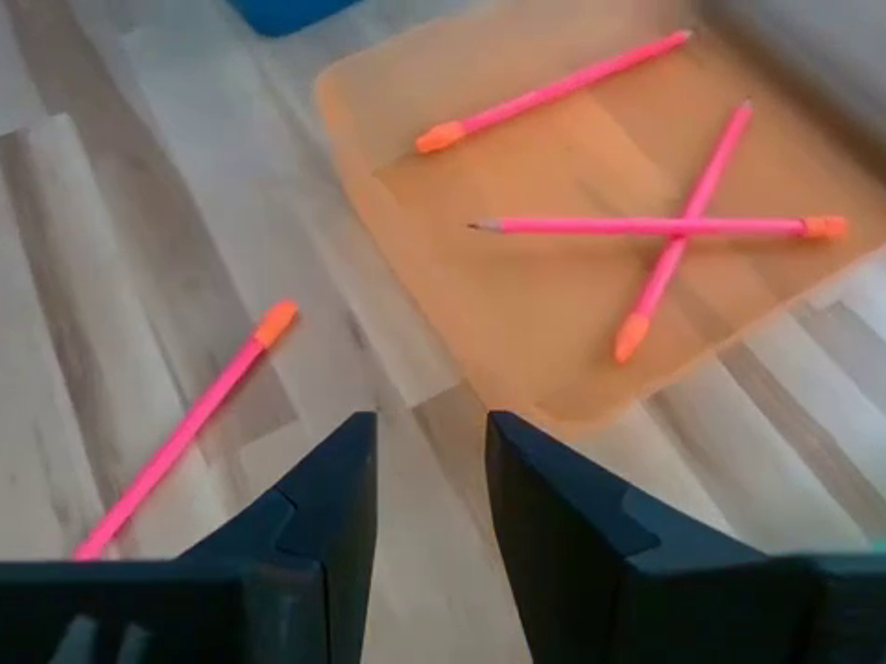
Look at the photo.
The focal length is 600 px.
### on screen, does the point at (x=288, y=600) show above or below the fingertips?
below

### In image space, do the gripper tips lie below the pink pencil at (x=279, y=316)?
yes

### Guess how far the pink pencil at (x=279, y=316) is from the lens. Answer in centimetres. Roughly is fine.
28 centimetres

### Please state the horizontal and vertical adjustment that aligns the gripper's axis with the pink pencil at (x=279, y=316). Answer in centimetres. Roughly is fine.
6 centimetres to the left and 3 centimetres down

